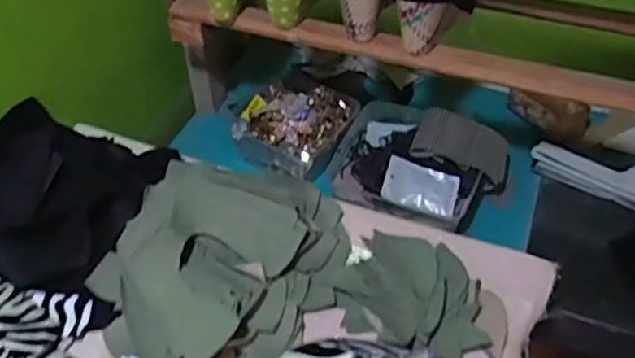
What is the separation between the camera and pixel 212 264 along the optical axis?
641 millimetres

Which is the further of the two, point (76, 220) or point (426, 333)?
point (76, 220)

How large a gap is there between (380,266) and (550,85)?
294 millimetres

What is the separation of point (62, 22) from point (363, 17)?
38.5 cm

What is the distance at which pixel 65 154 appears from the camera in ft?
2.397

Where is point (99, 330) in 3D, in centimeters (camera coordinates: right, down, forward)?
(-21.8, 15.1, 64.2)

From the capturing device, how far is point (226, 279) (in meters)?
0.631

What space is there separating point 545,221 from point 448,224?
244 mm

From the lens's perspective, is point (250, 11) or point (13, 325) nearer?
point (13, 325)

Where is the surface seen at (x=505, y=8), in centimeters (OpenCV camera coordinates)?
(25.7, -23.3, 86.9)

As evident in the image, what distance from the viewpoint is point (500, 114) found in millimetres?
1085

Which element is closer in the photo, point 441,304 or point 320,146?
point 441,304

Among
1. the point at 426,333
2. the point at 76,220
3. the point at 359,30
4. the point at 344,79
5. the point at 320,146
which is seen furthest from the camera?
the point at 344,79

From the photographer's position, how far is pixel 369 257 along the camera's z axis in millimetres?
678

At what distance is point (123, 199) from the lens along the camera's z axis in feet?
2.358

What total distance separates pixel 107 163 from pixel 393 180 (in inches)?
14.33

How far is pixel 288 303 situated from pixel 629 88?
0.443 metres

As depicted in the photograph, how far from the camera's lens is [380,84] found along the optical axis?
113.7 centimetres

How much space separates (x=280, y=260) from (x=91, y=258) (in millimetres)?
198

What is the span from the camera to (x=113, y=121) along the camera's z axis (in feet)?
2.983

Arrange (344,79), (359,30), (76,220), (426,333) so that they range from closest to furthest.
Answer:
1. (426,333)
2. (76,220)
3. (359,30)
4. (344,79)

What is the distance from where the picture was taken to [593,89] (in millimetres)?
730

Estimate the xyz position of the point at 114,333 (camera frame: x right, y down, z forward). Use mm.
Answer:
(-202, 153, 638)
